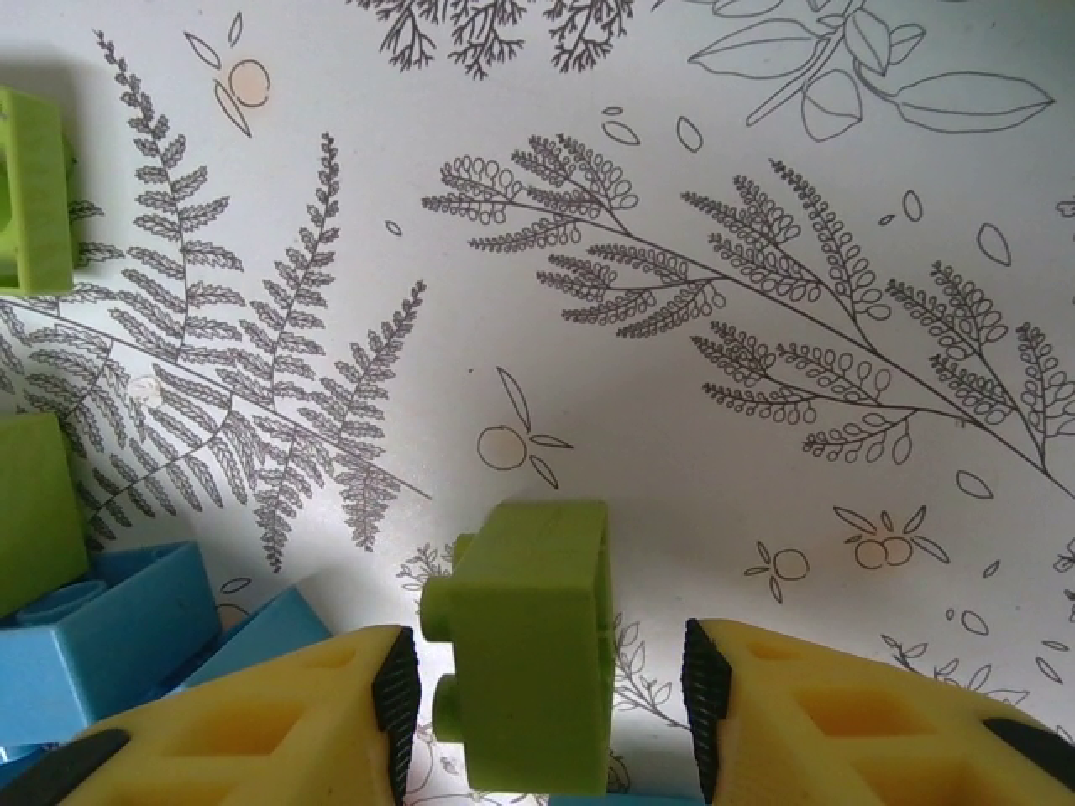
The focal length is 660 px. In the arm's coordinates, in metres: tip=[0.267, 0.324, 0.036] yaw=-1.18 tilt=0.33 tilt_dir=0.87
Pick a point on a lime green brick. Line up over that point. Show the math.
Lime green brick: pixel (39, 244)
Where the gripper would land: (550, 652)
Gap right in the picture ≈ -0.084 m
Gap up in the picture ≈ 0.061 m
Picture right, in the arm's axes = (cos(yaw), sin(yaw)) = (cos(-1.18), sin(-1.18)) = (0.381, -0.925)
Picture up, in the arm's axes = (-sin(yaw), cos(yaw)) = (0.925, 0.381)
Move = gap right × picture right + gap up × picture up = -0.084 × (0.381, -0.925) + 0.061 × (0.925, 0.381) = (0.024, 0.101) m
New position = tip + move = (0.267, 0.324) + (0.024, 0.101) = (0.291, 0.425) m
Distance to move = √(0.024² + 0.101²) = 0.104 m
Lined up to begin with (within 0.02 m)? 0.104 ≥ 0.02, so no
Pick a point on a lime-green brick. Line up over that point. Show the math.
Lime-green brick: pixel (42, 549)
Where the gripper would land: (550, 652)
Gap right in the picture ≈ -0.093 m
Gap up in the picture ≈ 0.008 m
Picture right, in the arm's axes = (cos(yaw), sin(yaw)) = (cos(-1.18), sin(-1.18)) = (0.381, -0.925)
Picture up, in the arm's axes = (-sin(yaw), cos(yaw)) = (0.925, 0.381)
Move = gap right × picture right + gap up × picture up = -0.093 × (0.381, -0.925) + 0.008 × (0.925, 0.381) = (-0.028, 0.089) m
New position = tip + move = (0.267, 0.324) + (-0.028, 0.089) = (0.239, 0.413) m
Distance to move = √((-0.028)² + 0.089²) = 0.093 m
Lined up to begin with (within 0.02 m)? 0.093 ≥ 0.02, so no
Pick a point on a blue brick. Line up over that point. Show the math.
Blue brick: pixel (84, 654)
Where the gripper would land: (550, 652)
Gap right in the picture ≈ -0.071 m
Gap up in the picture ≈ -0.002 m
Picture right, in the arm's axes = (cos(yaw), sin(yaw)) = (cos(-1.18), sin(-1.18)) = (0.381, -0.925)
Picture up, in the arm's axes = (-sin(yaw), cos(yaw)) = (0.925, 0.381)
Move = gap right × picture right + gap up × picture up = -0.071 × (0.381, -0.925) + (-0.002) × (0.925, 0.381) = (-0.029, 0.065) m
New position = tip + move = (0.267, 0.324) + (-0.029, 0.065) = (0.238, 0.389) m
Distance to move = √((-0.029)² + 0.065²) = 0.071 m
Lined up to begin with (within 0.02 m)? 0.071 ≥ 0.02, so no
